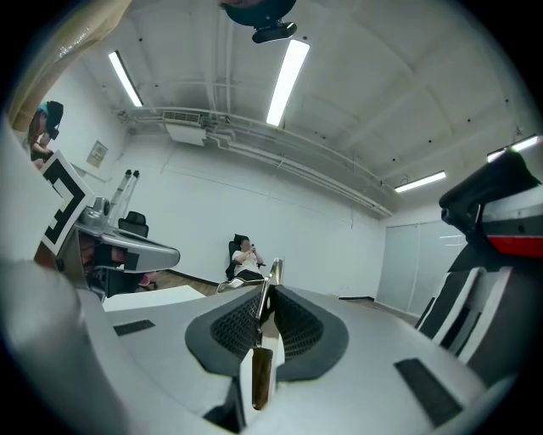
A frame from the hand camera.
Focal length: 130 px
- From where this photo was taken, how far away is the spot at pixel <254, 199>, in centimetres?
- Close to 275.0 centimetres.
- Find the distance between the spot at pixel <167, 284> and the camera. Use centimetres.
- It's 172.7 centimetres away.
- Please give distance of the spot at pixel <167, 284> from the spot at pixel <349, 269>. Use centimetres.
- About 418.8 centimetres apart.
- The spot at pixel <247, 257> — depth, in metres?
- 2.147 metres, roughly.
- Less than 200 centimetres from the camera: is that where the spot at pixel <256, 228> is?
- no
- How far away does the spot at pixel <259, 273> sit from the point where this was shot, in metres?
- Around 2.065 metres.
